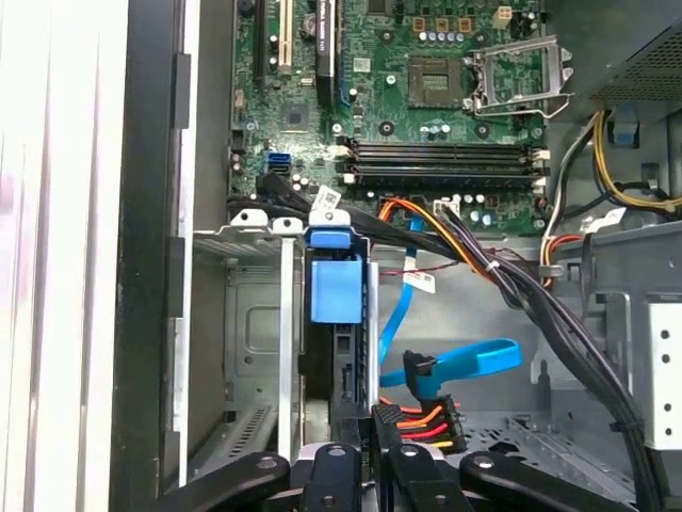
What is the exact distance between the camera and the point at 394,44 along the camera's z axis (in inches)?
13.09

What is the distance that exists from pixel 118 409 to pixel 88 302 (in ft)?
0.695

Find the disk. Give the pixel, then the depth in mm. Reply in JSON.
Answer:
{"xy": [340, 319], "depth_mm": 178}

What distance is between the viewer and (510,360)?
174 mm

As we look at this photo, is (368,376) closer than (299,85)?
Yes

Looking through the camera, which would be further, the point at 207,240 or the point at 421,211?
the point at 421,211

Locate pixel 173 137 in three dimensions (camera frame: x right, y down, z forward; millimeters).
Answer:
(-66, -49, 167)

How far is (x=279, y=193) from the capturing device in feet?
0.887

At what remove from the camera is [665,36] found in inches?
8.93

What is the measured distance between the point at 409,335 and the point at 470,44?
0.236m

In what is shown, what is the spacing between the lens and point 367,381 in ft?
0.613

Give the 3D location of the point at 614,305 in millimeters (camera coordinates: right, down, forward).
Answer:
(205, 33, 311)

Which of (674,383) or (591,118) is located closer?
(674,383)

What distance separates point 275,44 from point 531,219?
0.238 metres

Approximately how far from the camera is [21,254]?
33.5 centimetres

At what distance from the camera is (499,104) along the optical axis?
12.53 inches

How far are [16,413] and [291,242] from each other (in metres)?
0.300

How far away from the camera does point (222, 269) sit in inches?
12.52
